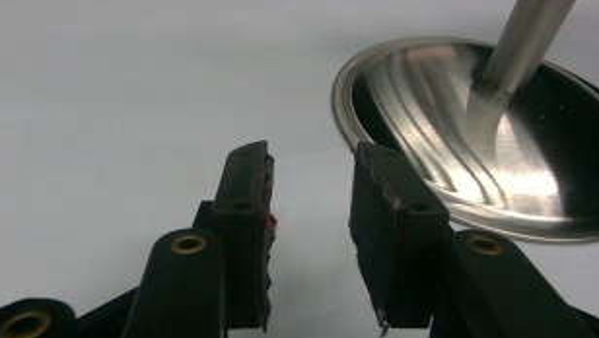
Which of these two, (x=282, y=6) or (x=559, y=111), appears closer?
(x=559, y=111)

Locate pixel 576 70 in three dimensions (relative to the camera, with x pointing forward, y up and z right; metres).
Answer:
(0.245, 0.055, 0.155)

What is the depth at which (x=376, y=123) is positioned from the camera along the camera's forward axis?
0.187 m

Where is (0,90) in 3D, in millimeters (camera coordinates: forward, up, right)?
(186, 37, -140)

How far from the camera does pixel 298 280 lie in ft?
0.437

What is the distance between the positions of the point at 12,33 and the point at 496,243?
10.19 inches

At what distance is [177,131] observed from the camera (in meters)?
0.178

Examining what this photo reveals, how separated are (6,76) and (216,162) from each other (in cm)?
12.0

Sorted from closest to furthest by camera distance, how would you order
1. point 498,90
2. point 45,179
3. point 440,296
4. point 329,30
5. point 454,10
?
point 440,296 → point 45,179 → point 498,90 → point 329,30 → point 454,10

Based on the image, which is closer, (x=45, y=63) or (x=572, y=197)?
(x=572, y=197)

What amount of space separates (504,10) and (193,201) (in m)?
0.261

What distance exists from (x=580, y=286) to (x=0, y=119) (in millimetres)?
229

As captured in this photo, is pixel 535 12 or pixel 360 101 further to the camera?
pixel 360 101

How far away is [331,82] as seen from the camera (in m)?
0.215

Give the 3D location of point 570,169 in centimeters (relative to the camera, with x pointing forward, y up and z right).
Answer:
(17.7, 0.0, 10.9)

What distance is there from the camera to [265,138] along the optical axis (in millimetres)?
180

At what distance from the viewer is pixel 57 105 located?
182 mm

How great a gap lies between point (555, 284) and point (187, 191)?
0.421 feet

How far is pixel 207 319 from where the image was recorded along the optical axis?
54 mm

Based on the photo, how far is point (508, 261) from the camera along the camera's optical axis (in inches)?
2.63

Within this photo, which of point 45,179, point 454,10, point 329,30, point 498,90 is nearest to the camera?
point 45,179

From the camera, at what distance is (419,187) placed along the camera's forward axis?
0.267 feet

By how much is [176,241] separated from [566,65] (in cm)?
25.9
